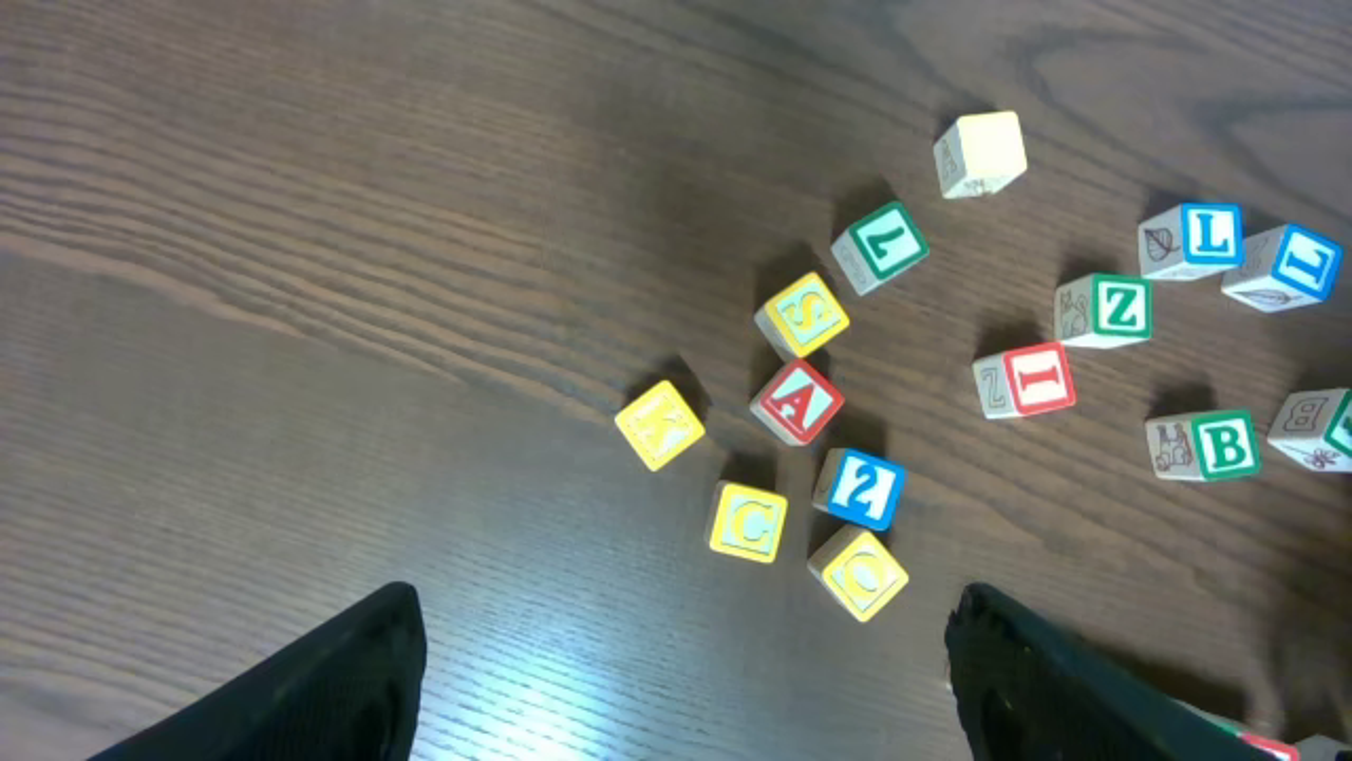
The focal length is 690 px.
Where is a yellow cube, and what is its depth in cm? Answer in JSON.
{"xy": [660, 423], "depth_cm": 30.5}
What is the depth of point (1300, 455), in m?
0.343
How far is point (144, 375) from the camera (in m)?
0.325
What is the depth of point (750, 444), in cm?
33.7
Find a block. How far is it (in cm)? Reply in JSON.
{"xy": [979, 149], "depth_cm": 32.5}
